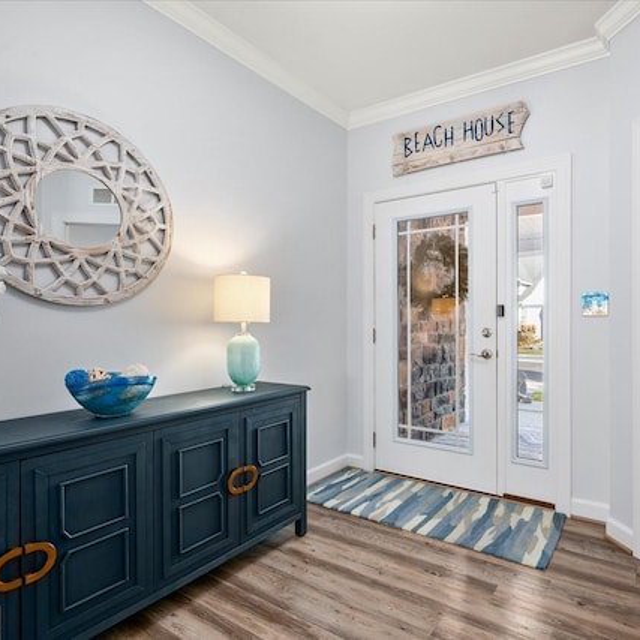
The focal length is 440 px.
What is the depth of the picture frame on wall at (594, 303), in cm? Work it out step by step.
Edges: (580, 303), (609, 303)
True span ~ 16.9 cm
Span in pixels = 609 - 580 = 29 px
Distance from the camera = focal length * true span / span in pixels = 440 * 16.9 / 29 = 256.4 cm
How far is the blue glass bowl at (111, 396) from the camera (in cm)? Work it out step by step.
Edges: (64, 381), (153, 388)
True span ~ 34.0 cm
Span in pixels = sqrt((153 - 64)**2 + (388 - 381)**2) = 89 px
Distance from the camera = focal length * true span / span in pixels = 440 * 34.0 / 89 = 168.1 cm
